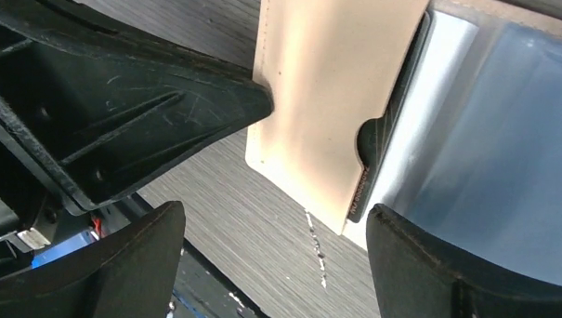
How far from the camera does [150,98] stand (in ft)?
0.475

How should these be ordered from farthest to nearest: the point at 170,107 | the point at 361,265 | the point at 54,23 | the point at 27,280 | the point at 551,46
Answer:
the point at 361,265 → the point at 170,107 → the point at 54,23 → the point at 551,46 → the point at 27,280

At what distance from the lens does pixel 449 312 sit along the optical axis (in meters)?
0.077

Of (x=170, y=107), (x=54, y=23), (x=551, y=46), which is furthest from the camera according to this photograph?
(x=170, y=107)

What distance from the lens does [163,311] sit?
125 mm

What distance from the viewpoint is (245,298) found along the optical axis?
26.3cm

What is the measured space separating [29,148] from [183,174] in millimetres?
120

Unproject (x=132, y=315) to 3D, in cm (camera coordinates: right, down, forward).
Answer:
(-3.7, 3.9, 9.8)

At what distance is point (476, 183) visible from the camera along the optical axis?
0.406ft

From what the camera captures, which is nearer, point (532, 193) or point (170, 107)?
point (532, 193)

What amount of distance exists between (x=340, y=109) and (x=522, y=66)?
0.056 m

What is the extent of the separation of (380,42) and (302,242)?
109 mm

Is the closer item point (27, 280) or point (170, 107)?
point (27, 280)

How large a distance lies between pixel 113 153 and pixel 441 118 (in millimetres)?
117

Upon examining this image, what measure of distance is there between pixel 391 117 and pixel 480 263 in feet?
0.190

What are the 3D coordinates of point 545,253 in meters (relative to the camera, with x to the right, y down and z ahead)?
(0.079, 0.028, 0.118)

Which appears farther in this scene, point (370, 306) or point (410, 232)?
point (370, 306)

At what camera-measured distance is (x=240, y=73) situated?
156 millimetres

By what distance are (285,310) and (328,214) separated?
0.310ft

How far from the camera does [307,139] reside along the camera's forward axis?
15.7 centimetres

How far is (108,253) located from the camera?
3.67 inches

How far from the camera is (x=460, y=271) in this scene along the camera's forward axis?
0.268ft

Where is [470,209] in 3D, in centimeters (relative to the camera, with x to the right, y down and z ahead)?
(6.1, 1.6, 12.8)
